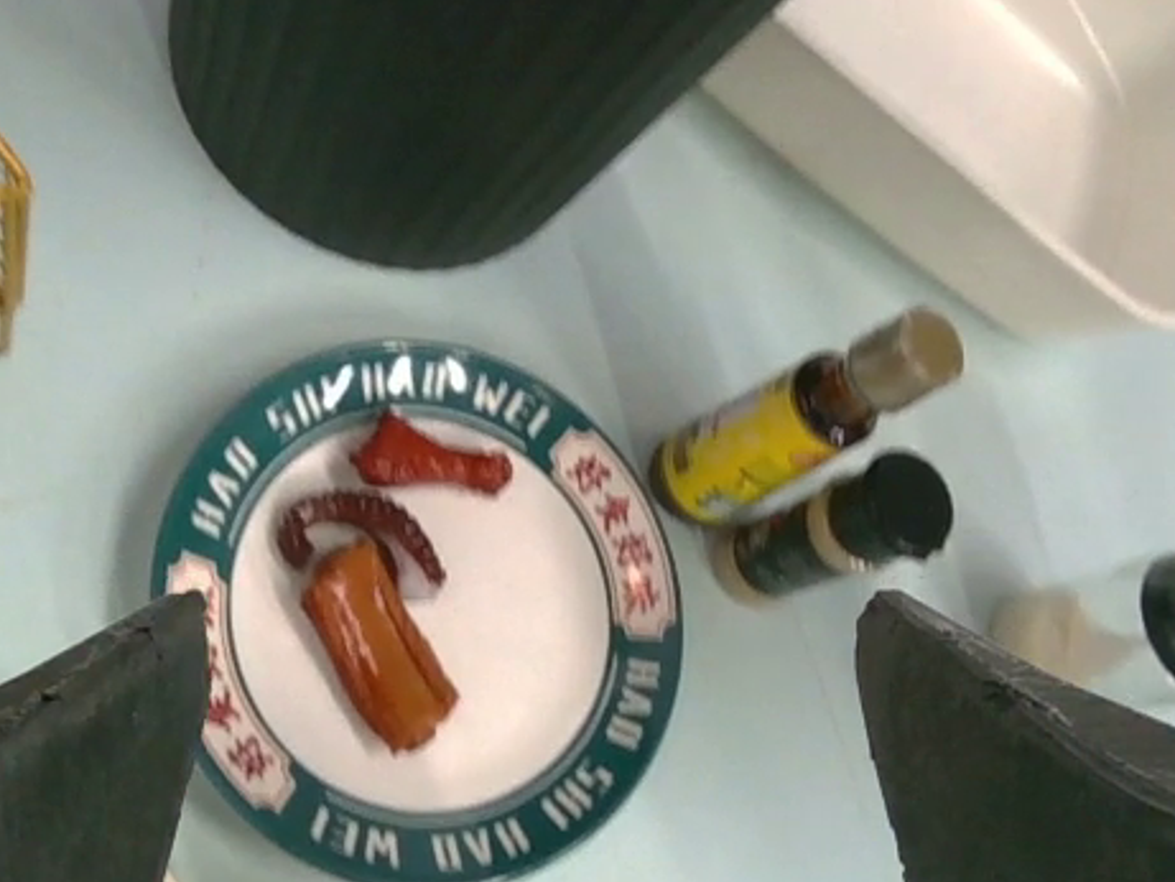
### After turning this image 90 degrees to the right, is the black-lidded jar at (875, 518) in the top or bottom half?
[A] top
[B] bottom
[B]

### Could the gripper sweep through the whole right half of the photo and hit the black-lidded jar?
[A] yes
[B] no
[A]

